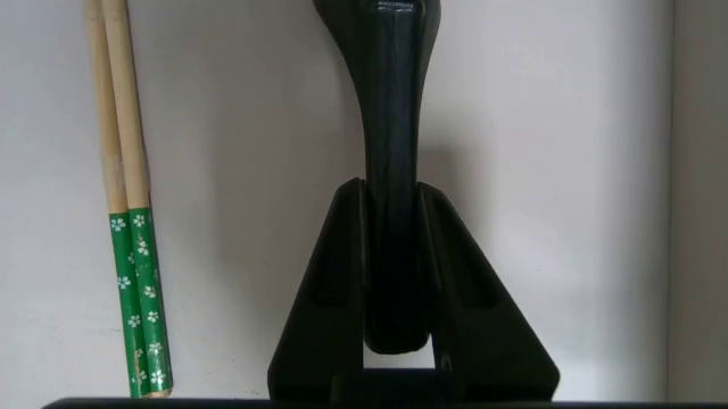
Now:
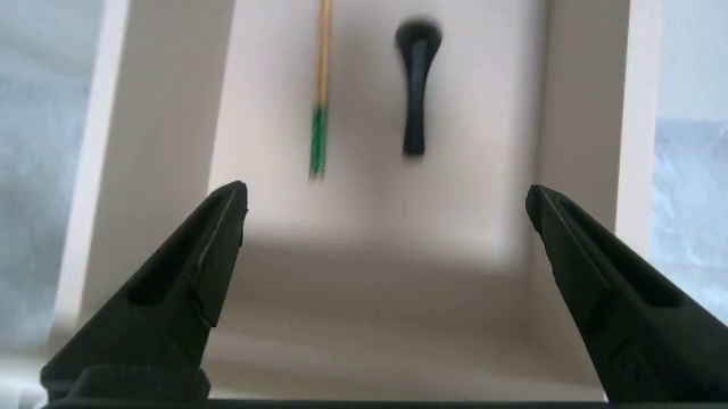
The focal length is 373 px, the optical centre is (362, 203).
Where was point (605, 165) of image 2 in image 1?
out of view
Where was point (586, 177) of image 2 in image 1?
out of view
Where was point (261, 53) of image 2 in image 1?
out of view
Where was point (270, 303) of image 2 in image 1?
out of view
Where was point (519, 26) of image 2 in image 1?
out of view
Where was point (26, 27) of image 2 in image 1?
out of view
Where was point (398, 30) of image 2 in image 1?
out of view
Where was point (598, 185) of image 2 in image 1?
out of view
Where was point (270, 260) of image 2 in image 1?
out of view
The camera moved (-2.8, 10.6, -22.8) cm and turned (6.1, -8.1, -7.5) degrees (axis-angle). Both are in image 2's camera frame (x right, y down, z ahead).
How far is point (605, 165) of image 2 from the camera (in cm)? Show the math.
In image 1: out of view, so can't triangulate
Depth ≈ 27.3 cm
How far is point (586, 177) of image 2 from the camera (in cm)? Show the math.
In image 1: out of view, so can't triangulate
Depth ≈ 29.3 cm
